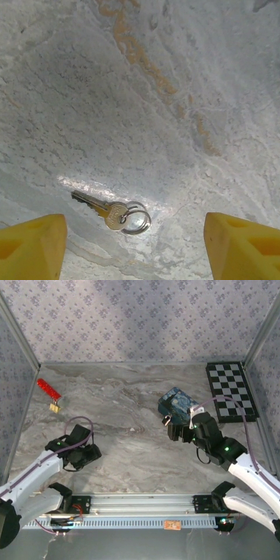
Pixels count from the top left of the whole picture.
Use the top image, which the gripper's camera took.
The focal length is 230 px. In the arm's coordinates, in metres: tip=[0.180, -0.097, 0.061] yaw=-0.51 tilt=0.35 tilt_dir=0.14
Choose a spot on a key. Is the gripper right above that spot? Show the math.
Key: at (108, 210)
Spot straight below the gripper: (111, 180)
Offset right in the image ~ -0.003 m
Offset up in the image ~ -0.020 m
Image right, in the arm's axes = (cos(yaw), sin(yaw)) = (cos(-0.51), sin(-0.51)) = (0.873, -0.488)
Image up, in the arm's axes = (-sin(yaw), cos(yaw)) = (0.488, 0.873)
Move = offset right * image right + offset up * image up = -0.003 * (0.873, -0.488) + (-0.020) * (0.488, 0.873) = (-0.012, -0.016) m
Target = tip + move = (0.180, -0.097) + (-0.012, -0.016) = (0.168, -0.113) m
Length of the move = sqrt((-0.012)**2 + (-0.016)**2) = 0.02000 m
Lined up (within 0.02 m)? 0.02000 >= 0.02, so no
